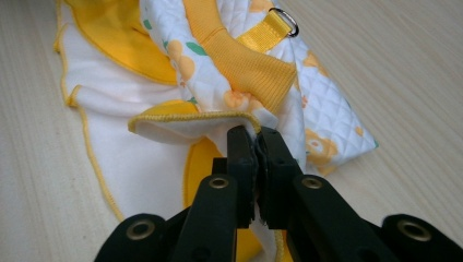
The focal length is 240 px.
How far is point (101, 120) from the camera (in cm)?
16.3
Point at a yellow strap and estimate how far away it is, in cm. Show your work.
Position in the image: (265, 35)
Edges: (256, 24), (273, 45)
Apparent size = sqrt((273 - 256)^2 + (45 - 24)^2) = 27 px
Actual size: about 1.8 cm
Distance = focal length * actual size / apparent size = 240 * 1.8 / 27 = 16.0 cm
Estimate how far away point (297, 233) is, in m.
0.07
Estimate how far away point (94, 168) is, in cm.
14.9
